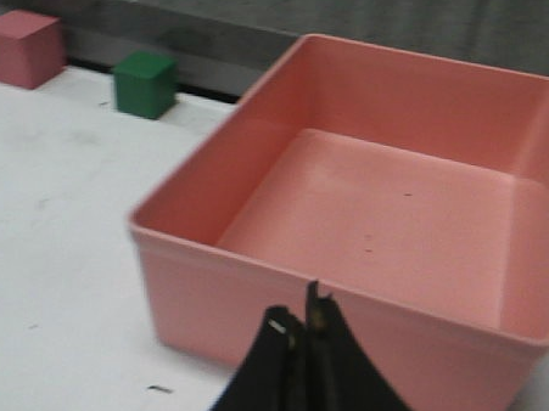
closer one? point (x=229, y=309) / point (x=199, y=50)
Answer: point (x=229, y=309)
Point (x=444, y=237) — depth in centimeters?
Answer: 49.4 cm
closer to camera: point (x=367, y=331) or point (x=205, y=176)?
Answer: point (x=367, y=331)
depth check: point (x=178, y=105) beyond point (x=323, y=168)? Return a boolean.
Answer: true
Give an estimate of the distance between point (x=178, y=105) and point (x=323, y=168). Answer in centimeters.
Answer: 19.0 cm
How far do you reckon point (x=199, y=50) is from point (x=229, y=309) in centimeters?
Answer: 36.8 cm
